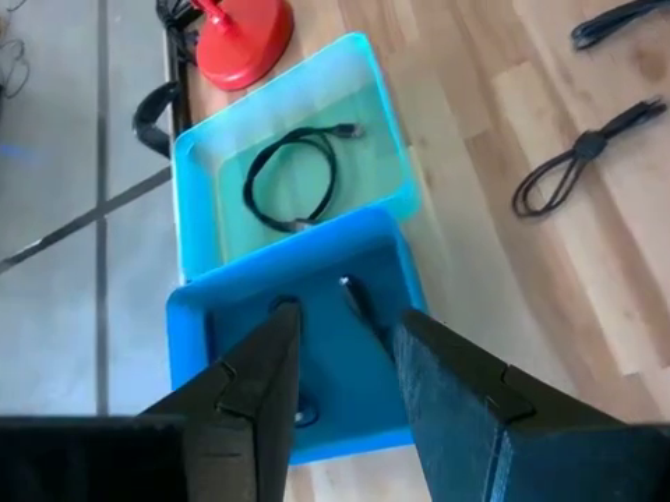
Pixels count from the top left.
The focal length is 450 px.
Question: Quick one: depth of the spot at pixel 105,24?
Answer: roughly 9.0 feet

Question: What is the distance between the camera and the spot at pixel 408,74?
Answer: roughly 1.6 feet

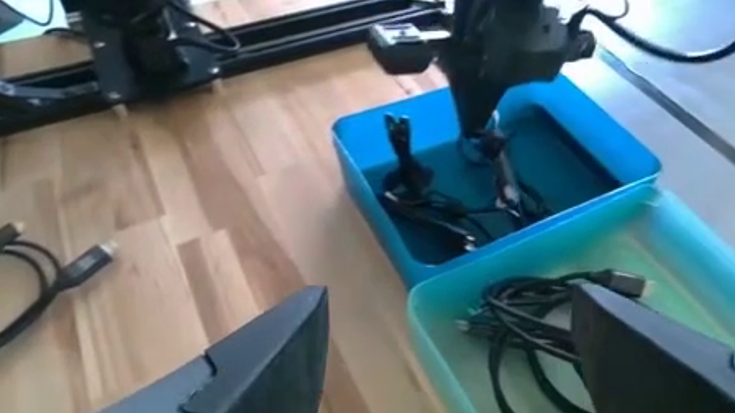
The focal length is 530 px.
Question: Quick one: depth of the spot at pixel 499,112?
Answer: roughly 1.9 feet

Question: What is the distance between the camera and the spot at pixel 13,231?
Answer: roughly 1.6 feet

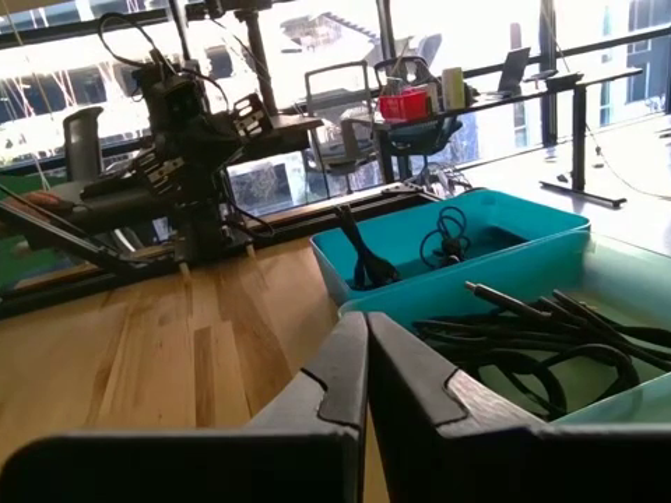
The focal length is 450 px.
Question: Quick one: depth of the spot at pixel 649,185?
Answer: roughly 10.3 feet

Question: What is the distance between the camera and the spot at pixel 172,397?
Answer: roughly 1.4 feet

